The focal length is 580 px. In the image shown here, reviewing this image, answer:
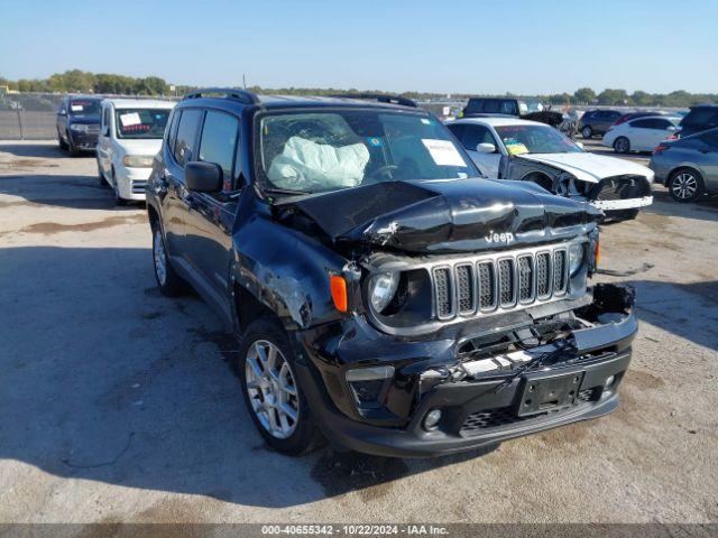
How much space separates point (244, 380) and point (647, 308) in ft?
14.3

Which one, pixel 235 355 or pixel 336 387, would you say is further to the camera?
pixel 235 355

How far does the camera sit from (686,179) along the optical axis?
12469mm

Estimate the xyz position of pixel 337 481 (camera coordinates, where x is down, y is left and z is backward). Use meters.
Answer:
(1.17, 0.12, -3.21)

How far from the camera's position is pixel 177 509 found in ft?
9.78

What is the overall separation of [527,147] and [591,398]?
25.8 ft

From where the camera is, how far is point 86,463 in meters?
3.35

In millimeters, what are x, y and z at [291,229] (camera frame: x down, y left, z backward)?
(-219, 374, -3217)

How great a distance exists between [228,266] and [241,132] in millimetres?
896

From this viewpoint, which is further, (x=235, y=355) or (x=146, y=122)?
(x=146, y=122)

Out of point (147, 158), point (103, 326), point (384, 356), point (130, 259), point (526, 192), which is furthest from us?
point (147, 158)

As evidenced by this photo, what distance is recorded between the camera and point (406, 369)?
2658 mm

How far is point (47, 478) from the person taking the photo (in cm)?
322

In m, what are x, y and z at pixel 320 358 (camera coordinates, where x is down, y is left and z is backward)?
(0.42, 0.18, -2.76)

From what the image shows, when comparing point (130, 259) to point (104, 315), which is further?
point (130, 259)

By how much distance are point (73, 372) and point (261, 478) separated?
81.7 inches

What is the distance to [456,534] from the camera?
2824 millimetres

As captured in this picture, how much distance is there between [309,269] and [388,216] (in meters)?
0.48

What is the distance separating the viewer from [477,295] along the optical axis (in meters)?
2.95

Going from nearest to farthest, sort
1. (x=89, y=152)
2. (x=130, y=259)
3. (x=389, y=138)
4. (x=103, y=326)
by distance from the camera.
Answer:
1. (x=389, y=138)
2. (x=103, y=326)
3. (x=130, y=259)
4. (x=89, y=152)

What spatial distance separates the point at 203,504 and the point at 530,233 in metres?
2.23

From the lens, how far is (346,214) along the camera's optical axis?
9.66 ft

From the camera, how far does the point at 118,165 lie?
10719mm
